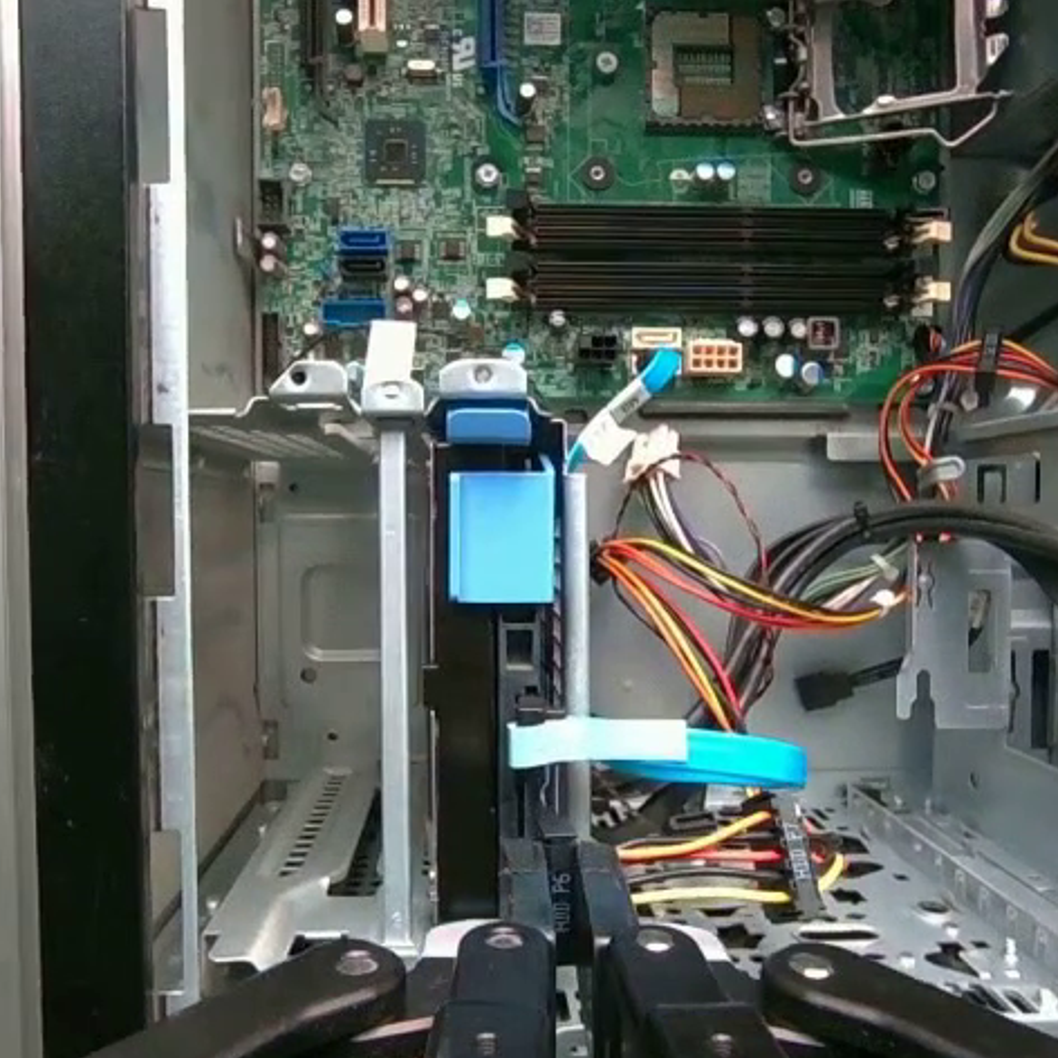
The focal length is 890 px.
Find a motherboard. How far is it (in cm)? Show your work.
Position in the image: (563, 182)
Endpoints: (258, 203), (938, 203)
Size in pixels = 938 - 258 = 680 px
Actual size ≈ 24.2 cm
Distance from the camera = focal length × actual size / size in pixels = 890 × 24.2 / 680 = 31.7 cm
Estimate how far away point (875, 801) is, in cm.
30.6
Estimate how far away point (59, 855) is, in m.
0.159
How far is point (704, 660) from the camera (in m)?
0.279
